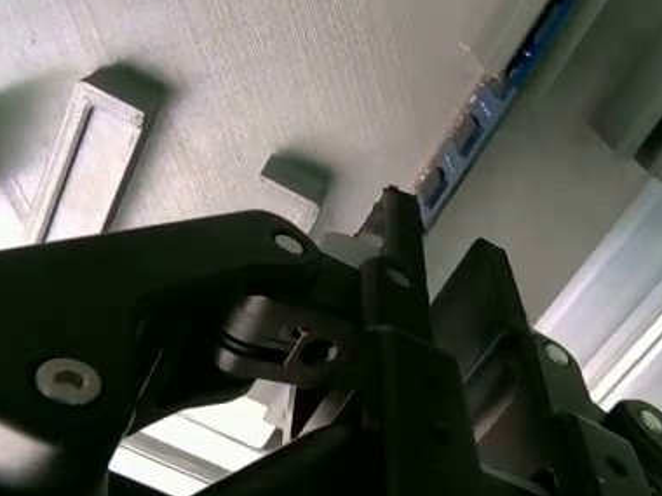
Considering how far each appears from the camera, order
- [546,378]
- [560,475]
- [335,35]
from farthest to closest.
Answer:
[335,35] > [546,378] > [560,475]

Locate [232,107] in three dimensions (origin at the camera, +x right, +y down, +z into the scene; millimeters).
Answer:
(-24, -35, 179)

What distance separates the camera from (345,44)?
17.1 centimetres

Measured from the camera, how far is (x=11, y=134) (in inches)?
7.41

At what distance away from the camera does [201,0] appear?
16.9 centimetres

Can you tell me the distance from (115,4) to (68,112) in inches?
1.10

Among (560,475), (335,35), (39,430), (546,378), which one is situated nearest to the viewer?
(39,430)

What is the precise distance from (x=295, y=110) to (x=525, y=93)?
59 mm

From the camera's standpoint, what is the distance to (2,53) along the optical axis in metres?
0.18

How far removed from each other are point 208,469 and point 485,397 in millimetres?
150

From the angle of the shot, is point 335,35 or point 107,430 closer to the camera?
point 107,430

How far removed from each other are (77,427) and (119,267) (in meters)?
0.03

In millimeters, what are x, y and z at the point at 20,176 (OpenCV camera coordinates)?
(-83, -19, 193)

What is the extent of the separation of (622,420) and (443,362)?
4.0 cm

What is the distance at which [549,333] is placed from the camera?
204 millimetres

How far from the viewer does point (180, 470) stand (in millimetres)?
241

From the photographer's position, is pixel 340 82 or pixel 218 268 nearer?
pixel 218 268

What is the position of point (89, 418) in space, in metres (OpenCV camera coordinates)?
(-0.024, 0.017, 0.070)

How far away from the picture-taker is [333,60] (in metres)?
0.17

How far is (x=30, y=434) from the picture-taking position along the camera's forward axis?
0.220 feet

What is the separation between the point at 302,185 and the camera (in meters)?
0.18

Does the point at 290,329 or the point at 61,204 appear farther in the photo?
the point at 61,204

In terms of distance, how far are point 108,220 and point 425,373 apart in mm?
123
